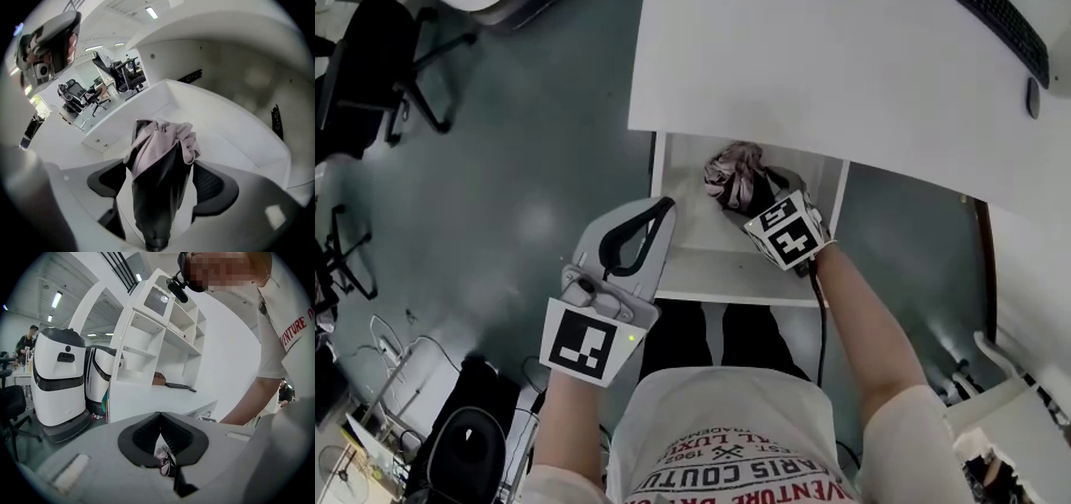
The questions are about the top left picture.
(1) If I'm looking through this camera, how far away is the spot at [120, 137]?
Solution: The spot at [120, 137] has a depth from the camera of 0.365 metres.
